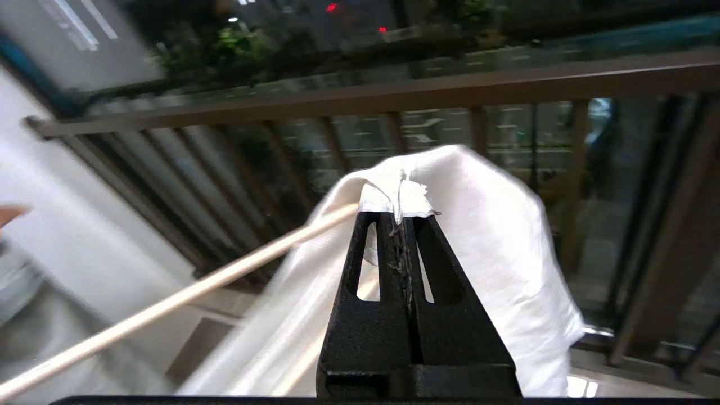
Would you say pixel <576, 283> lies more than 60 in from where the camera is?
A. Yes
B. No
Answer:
B
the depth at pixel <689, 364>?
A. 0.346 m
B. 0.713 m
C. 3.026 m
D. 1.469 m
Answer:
B
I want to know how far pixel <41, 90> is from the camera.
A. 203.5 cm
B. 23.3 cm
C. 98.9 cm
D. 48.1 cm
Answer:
C
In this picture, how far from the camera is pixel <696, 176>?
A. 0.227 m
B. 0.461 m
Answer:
B
